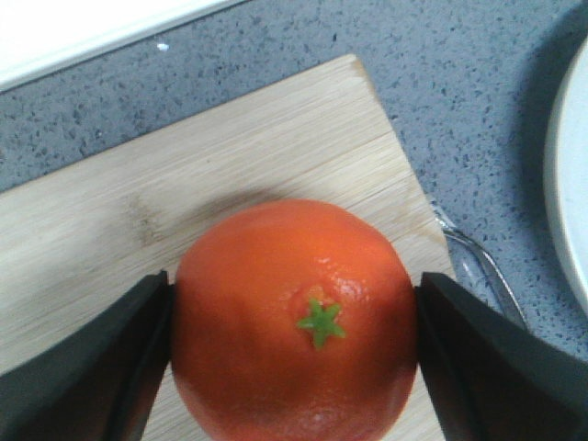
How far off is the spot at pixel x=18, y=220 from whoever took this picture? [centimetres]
14.4 centimetres
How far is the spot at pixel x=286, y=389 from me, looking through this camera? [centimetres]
9.2 centimetres
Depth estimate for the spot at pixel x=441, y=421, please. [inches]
3.9 inches
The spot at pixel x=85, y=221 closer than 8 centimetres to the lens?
no
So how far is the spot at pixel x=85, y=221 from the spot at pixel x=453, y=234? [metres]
0.140 metres
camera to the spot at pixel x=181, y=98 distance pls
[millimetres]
173 millimetres
